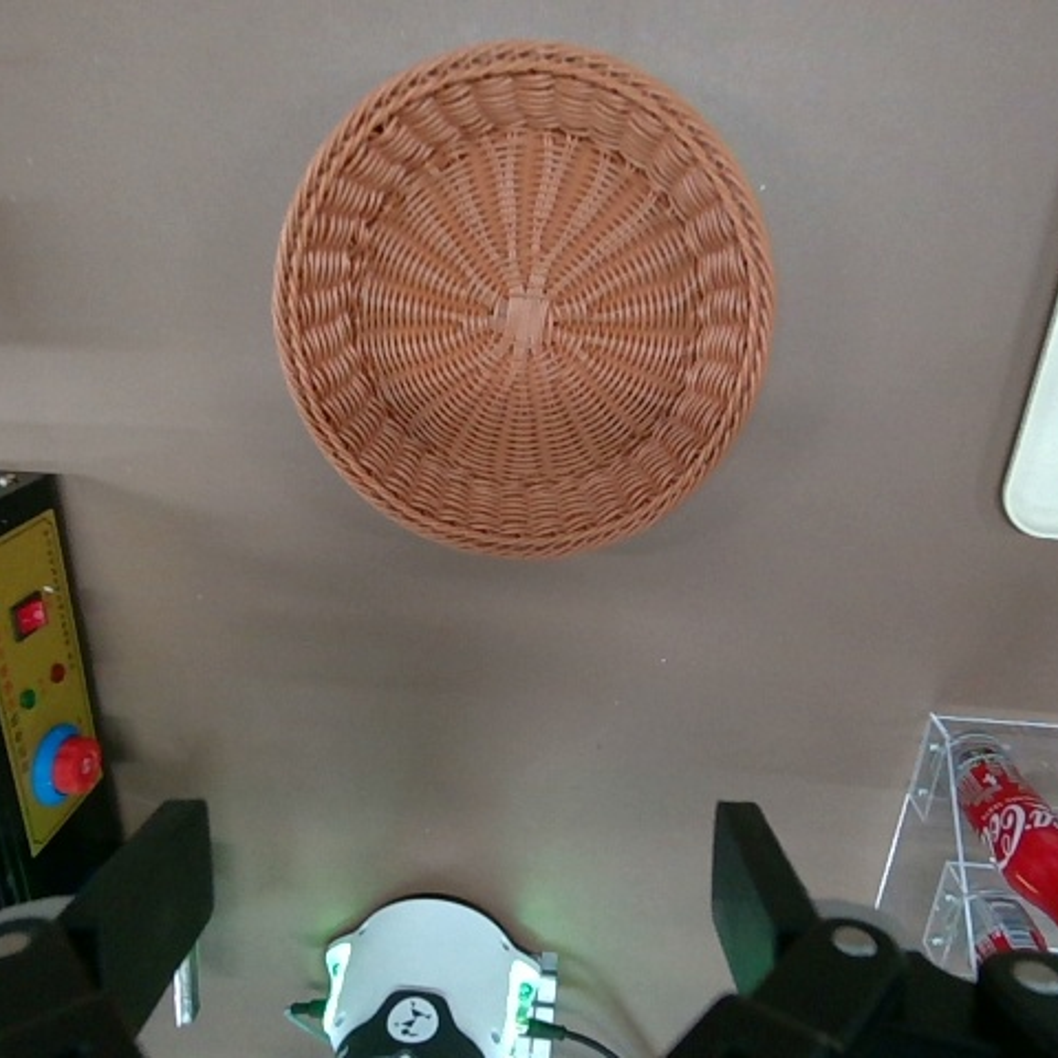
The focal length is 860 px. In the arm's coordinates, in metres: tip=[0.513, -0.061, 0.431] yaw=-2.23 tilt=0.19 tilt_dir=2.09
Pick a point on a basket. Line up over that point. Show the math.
Basket: at (521, 298)
Going straight down, the gripper lands at: (557, 405)
Error right in the image ≈ -0.023 m
Error up in the image ≈ 0.067 m
Image right, in the arm's axes = (cos(yaw), sin(yaw)) = (cos(-2.23), sin(-2.23)) = (-0.612, -0.790)
Image up, in the arm's axes = (-sin(yaw), cos(yaw)) = (0.790, -0.612)
Move = error right × image right + error up × image up = -0.023 × (-0.612, -0.790) + 0.067 × (0.790, -0.612) = (0.067, -0.023) m
New position = tip + move = (0.513, -0.061) + (0.067, -0.023) = (0.580, -0.084) m
Distance to move = √(0.067² + (-0.023)²) = 0.071 m
Lined up to begin with (within 0.02 m)? 0.071 ≥ 0.02, so no
